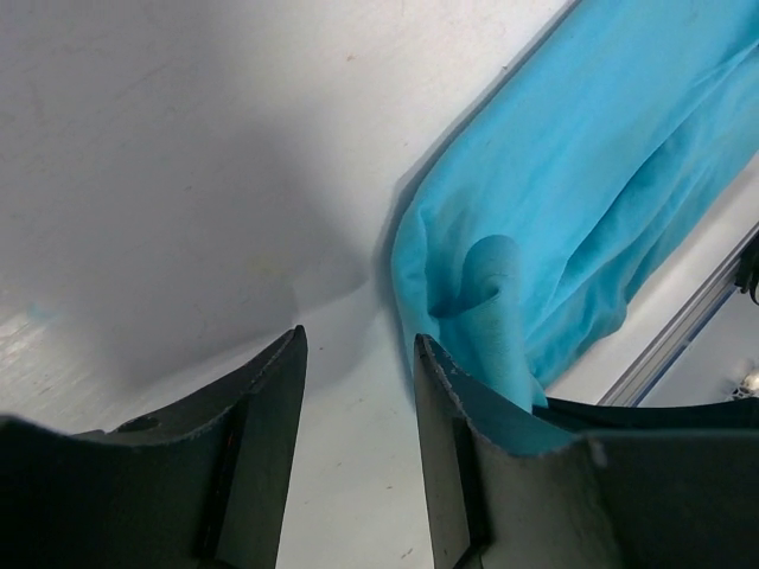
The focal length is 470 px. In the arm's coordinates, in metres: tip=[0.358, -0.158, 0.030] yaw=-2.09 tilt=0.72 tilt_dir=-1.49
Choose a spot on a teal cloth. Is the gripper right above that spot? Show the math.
Teal cloth: pixel (599, 154)
Going straight down, the gripper lands at: (326, 313)
Error right in the picture ≈ 0.144 m
Error up in the picture ≈ 0.040 m
Picture right, in the arm's axes = (cos(yaw), sin(yaw)) = (cos(-2.09), sin(-2.09)) = (-0.496, -0.868)
Picture up, in the arm's axes = (-sin(yaw), cos(yaw)) = (0.868, -0.496)
Move = error right * picture right + error up * picture up = 0.144 * (-0.496, -0.868) + 0.040 * (0.868, -0.496) = (-0.037, -0.145) m
New position = tip + move = (0.358, -0.158) + (-0.037, -0.145) = (0.321, -0.303) m
Length of the move = sqrt((-0.037)^2 + (-0.145)^2) = 0.150 m
Lined up (within 0.02 m)? 0.150 >= 0.02, so no
